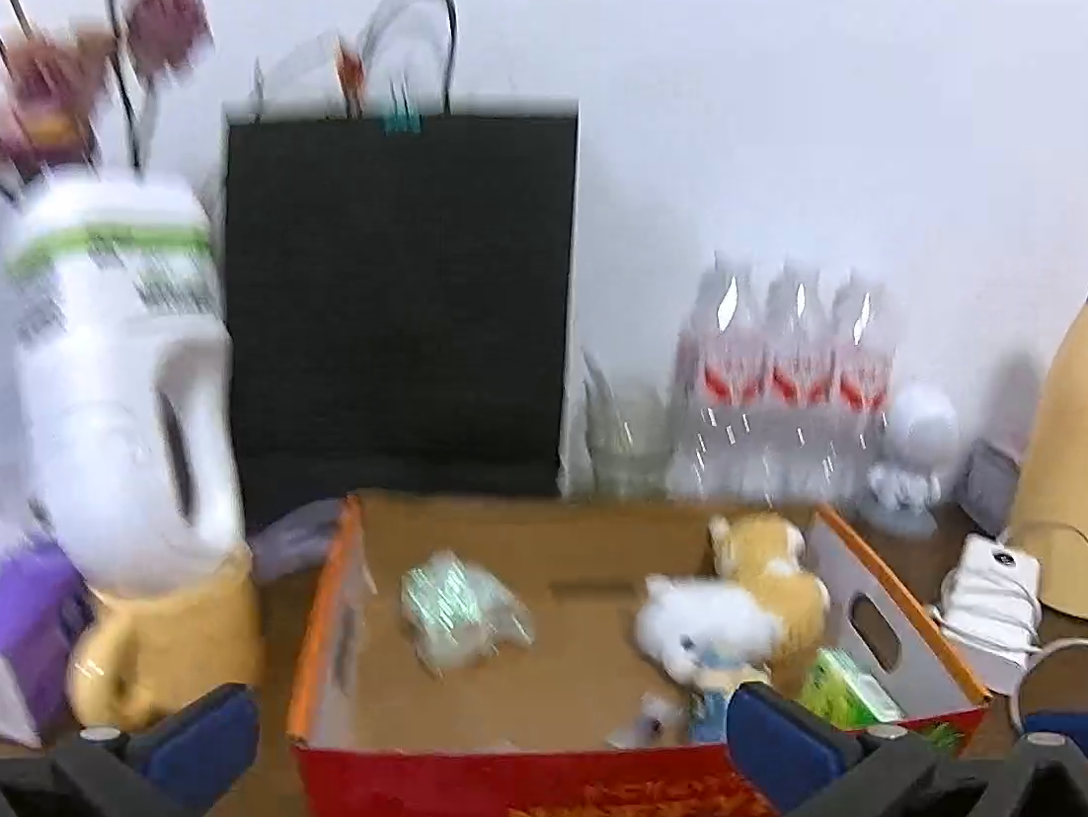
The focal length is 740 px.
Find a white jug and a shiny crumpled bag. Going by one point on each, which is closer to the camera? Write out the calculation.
White jug: at (124, 380), depth ≈ 31.5 cm
Shiny crumpled bag: at (460, 608), depth ≈ 40.8 cm
Depths: 31.5 < 40.8
Answer: white jug
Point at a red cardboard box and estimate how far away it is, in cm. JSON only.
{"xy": [549, 795], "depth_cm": 29.2}
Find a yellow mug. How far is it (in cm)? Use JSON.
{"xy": [154, 657], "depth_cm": 36.0}
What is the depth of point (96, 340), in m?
0.304
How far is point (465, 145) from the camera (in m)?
0.454
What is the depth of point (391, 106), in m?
0.449
